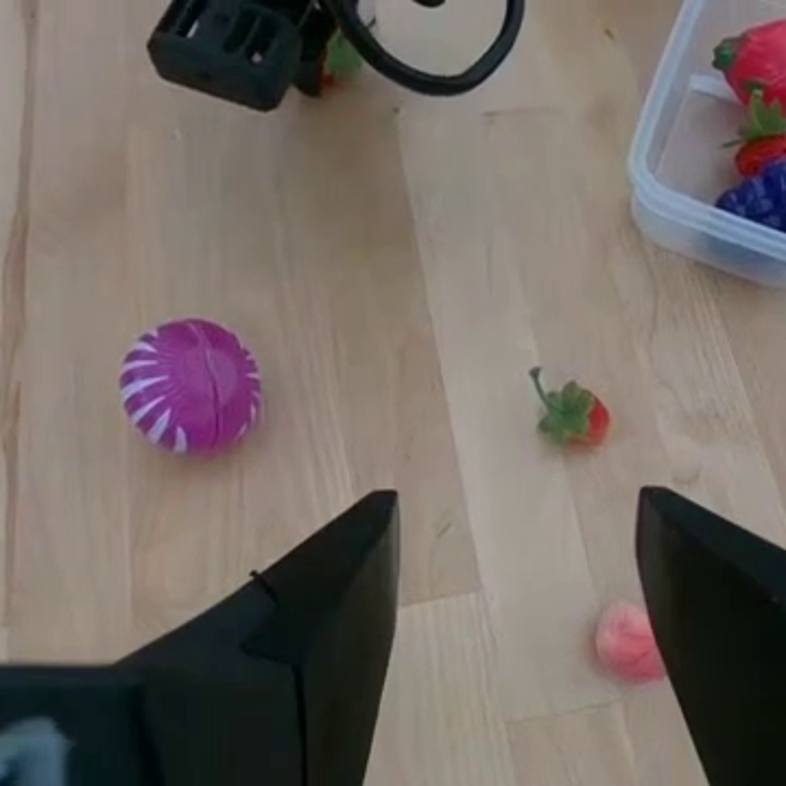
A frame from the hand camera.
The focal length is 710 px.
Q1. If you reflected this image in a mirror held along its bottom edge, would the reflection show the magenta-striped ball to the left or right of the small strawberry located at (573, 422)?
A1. left

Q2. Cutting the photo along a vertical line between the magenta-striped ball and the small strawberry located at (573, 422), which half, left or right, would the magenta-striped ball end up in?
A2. left

